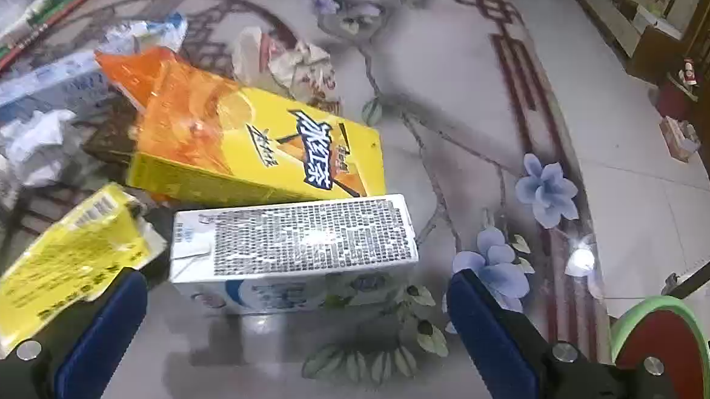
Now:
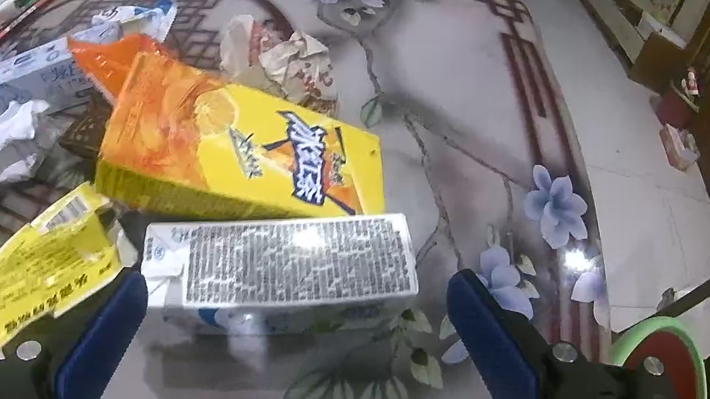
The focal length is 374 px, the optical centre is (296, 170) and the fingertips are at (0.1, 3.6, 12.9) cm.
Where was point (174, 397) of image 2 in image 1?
[200, 374]
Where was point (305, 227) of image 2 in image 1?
[317, 208]
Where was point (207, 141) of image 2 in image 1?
[229, 136]
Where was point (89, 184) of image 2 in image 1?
[115, 184]
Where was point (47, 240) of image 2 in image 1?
[79, 234]
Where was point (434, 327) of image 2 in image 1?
[437, 302]
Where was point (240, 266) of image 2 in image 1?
[261, 242]
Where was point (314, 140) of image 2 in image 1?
[321, 134]
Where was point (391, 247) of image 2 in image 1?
[392, 223]
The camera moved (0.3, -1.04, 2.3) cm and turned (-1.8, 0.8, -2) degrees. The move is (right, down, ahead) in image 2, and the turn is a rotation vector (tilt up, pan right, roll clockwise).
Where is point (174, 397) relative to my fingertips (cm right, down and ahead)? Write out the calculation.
Same point in image 1: (200, 374)
Lens distortion: too large to triangulate
Estimated depth ≈ 15.2 cm
Right of the camera ≈ -6.0 cm
Down from the camera ≈ 11.2 cm
Offset = (right, down, depth) - fingertips = (-6.0, 11.2, 15.2) - (0.1, 3.6, 12.9) = (-6.1, 7.6, 2.3) cm
Is that point where the fingertips would close? no
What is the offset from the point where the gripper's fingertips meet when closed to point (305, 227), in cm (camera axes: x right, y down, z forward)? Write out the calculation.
Same point in image 1: (317, 208)
Lens distortion: small
Without the rotation = (317, 208) rotated by (1.8, -0.8, 2) degrees = (311, 197)
Disparity in y = 197 - 227 = -30 px
Pixels from centre = 197 - 170 = 27 px
Depth = (focal length · move down - pixels from centre · move ahead) / disparity = (374 · (-1.04) - 27 · 2.3) / (-30) = (-388.96 - 62.1) / (-30) = -451.06 / (-30) = 15.0 cm
Right of the camera = (x - centre x) · depth / focal length = (305 - 296) · 15.0 / 374 = 0.4 cm
Down from the camera = (y - centre y) · depth / focal length = (227 - 170) · 15.0 / 374 = 2.3 cm
Offset = (right, down, depth) - fingertips = (0.4, 2.3, 15.0) - (0.1, 3.6, 12.9) = (0.3, -1.3, 2.1) cm
Is that point where the fingertips would close? no
